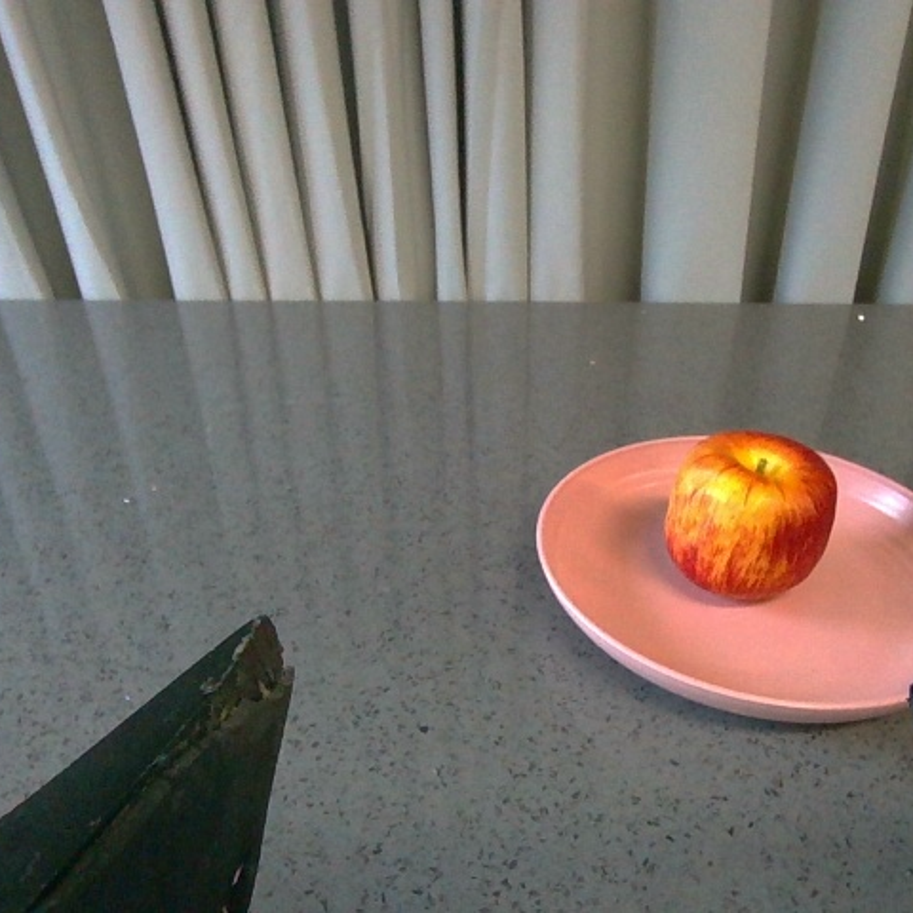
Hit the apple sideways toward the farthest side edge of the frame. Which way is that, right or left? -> left
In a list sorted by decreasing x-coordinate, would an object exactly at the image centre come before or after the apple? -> after
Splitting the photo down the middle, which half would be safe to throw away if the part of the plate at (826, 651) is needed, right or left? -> left
